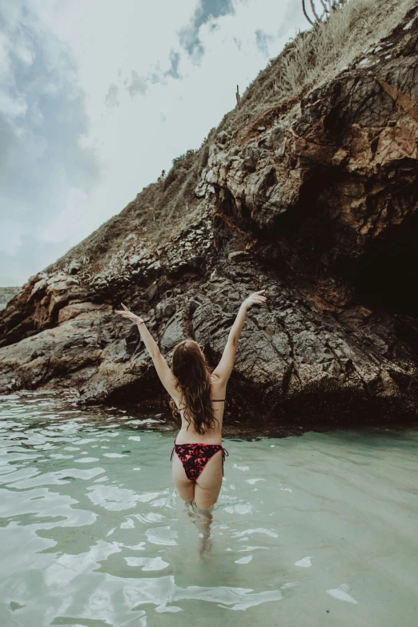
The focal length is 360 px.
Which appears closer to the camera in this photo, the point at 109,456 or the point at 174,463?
the point at 174,463

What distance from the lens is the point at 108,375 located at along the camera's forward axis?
31.2 ft

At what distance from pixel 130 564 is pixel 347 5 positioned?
14.7m

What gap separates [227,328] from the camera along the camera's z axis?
26.5 feet

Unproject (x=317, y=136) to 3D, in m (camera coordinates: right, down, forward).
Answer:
(2.26, -3.68, 7.58)

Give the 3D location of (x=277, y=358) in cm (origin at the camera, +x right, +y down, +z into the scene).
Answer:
(138, 91, 736)

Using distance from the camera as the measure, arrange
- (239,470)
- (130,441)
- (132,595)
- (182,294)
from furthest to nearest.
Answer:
1. (182,294)
2. (130,441)
3. (239,470)
4. (132,595)

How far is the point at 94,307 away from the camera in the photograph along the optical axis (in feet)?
42.2

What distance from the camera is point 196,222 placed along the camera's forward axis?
11742 millimetres

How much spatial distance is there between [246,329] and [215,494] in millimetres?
4972

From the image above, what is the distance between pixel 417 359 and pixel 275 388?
10.4ft

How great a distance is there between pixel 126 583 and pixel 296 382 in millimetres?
5099

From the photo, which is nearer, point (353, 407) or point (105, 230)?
point (353, 407)

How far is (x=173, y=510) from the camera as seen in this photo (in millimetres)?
3781

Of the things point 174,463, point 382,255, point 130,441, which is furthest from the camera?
point 382,255

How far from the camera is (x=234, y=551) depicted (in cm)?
301

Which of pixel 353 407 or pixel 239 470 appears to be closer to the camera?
pixel 239 470

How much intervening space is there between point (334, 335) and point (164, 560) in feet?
19.5

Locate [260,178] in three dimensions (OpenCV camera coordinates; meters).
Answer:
(1.24, -3.22, 8.73)

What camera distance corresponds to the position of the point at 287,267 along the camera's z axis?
30.3 ft

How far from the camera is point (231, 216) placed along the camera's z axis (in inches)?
405

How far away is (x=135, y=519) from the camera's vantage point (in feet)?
11.8

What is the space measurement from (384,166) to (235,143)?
546 centimetres
